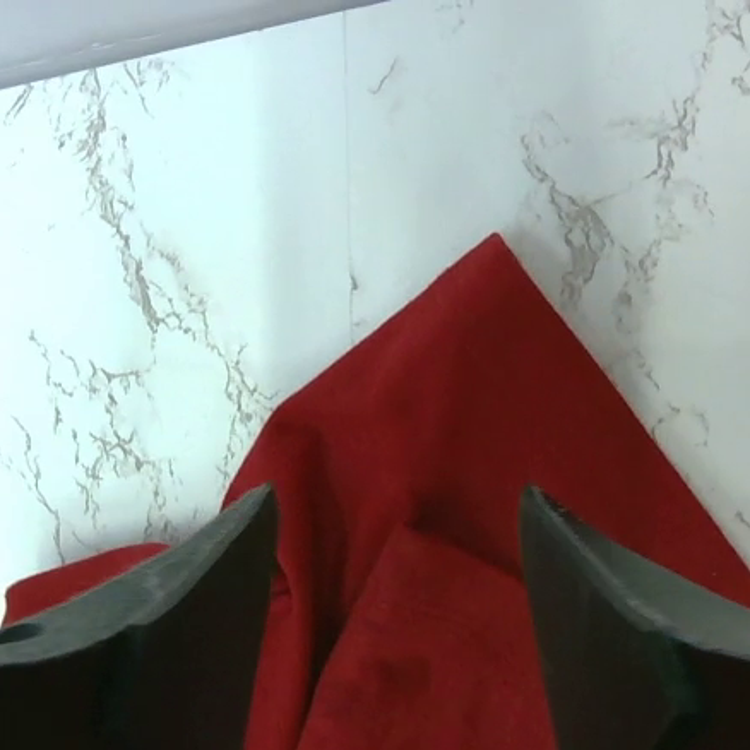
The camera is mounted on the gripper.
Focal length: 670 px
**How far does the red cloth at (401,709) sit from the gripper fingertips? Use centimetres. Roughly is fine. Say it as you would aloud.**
seven centimetres

